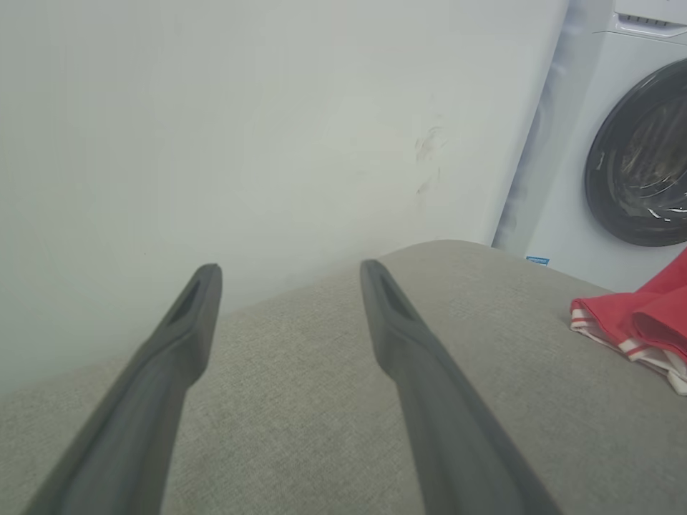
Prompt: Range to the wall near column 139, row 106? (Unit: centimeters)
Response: 32.4

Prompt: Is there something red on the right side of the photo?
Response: Yes, there is something red on the right side.

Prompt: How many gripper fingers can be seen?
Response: Two gripper fingers can be seen.

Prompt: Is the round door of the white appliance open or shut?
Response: The round door is shut.

